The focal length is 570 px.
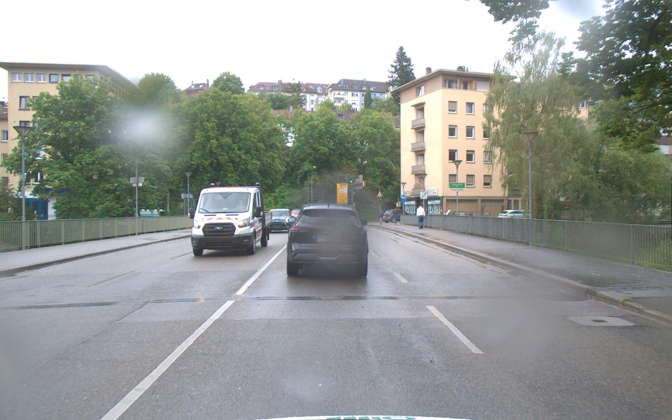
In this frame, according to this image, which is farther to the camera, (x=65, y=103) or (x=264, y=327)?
(x=65, y=103)

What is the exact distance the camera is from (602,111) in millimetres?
16021

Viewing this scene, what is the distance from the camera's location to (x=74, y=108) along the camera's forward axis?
182 ft

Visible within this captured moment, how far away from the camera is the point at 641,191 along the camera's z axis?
2259 inches

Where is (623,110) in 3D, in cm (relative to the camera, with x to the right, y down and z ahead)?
(816, -264, 1633)

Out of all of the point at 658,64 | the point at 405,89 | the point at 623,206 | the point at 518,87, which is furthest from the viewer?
the point at 405,89

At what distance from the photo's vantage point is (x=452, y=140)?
227ft

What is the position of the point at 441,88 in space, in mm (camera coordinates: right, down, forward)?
(12218, -13749, 68885)

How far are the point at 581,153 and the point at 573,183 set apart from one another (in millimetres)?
5253

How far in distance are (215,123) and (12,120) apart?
23.7 metres

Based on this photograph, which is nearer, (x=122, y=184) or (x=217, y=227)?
(x=217, y=227)

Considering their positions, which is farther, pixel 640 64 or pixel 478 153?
pixel 478 153

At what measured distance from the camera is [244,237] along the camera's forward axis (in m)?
18.2

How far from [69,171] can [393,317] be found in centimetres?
5191

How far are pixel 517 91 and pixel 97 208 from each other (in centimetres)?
4200

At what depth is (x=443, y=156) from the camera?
68.7 meters

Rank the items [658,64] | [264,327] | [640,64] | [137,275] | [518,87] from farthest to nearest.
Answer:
1. [518,87]
2. [658,64]
3. [640,64]
4. [137,275]
5. [264,327]

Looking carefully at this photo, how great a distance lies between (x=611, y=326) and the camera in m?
7.55

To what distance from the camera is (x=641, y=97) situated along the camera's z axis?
586 inches

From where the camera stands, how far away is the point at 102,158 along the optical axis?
5202cm

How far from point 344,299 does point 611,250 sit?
32.0 feet

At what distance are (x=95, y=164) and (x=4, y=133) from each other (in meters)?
25.8

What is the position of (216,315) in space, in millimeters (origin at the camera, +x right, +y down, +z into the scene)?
(-1808, 1498, 8190)
